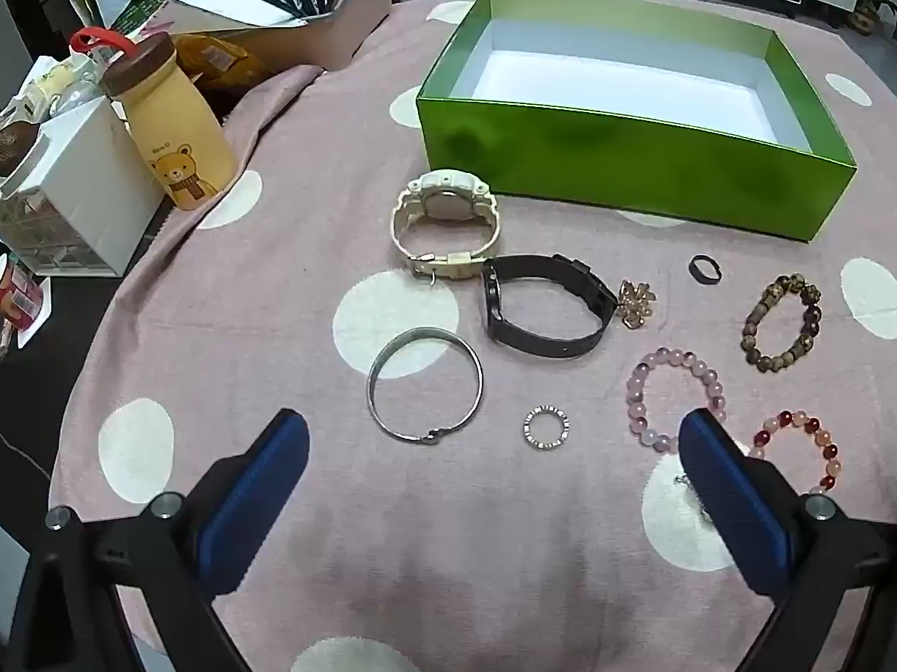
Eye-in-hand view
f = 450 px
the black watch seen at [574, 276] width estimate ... 6.9cm
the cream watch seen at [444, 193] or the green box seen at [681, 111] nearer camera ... the cream watch
